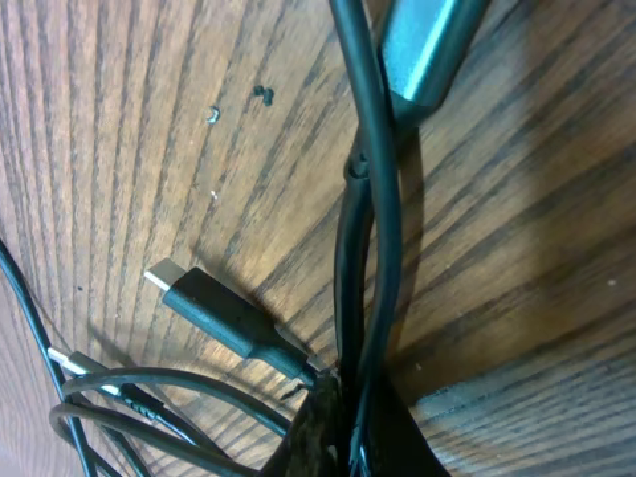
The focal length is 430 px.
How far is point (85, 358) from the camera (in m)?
0.159
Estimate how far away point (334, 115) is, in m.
0.071
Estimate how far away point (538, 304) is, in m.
0.070
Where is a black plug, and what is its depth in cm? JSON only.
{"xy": [200, 298], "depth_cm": 9.8}
